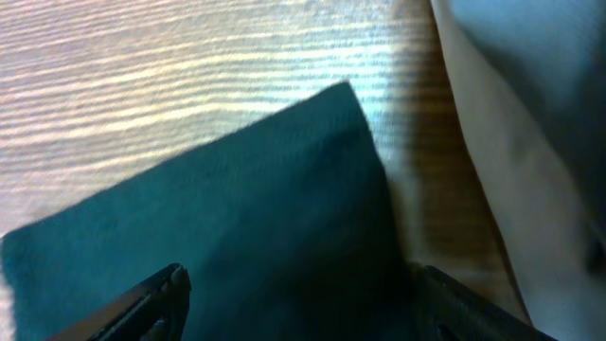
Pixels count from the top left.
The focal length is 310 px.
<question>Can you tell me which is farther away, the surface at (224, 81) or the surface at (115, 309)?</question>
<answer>The surface at (224, 81) is more distant.</answer>
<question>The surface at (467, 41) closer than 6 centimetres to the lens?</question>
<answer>no</answer>
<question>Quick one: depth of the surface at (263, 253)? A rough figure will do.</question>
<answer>Its depth is about 12 centimetres.</answer>
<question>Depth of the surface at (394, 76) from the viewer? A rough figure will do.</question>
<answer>It's 11 centimetres away.</answer>
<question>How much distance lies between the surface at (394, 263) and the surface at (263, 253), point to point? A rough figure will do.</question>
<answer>Straight line: 5 centimetres.</answer>
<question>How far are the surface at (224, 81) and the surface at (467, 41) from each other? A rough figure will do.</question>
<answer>roughly 9 centimetres</answer>
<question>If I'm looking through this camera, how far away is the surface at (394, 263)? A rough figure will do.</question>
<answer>It's about 11 centimetres away.</answer>
